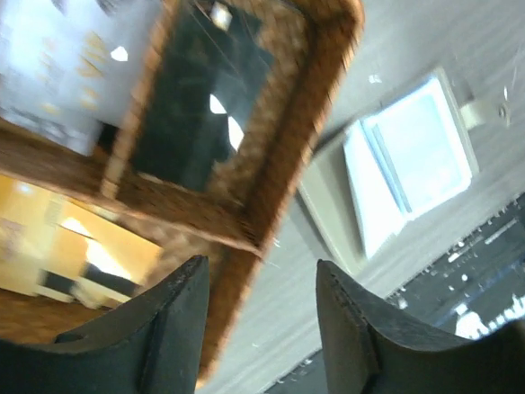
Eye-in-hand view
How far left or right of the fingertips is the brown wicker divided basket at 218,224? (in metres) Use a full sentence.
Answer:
Laterally, the brown wicker divided basket at 218,224 lies away from the gripper tips by 0.028 m left.
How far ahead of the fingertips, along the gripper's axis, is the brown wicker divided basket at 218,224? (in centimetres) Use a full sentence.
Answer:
The gripper's remaining advance to be level with the brown wicker divided basket at 218,224 is 6.9 cm.
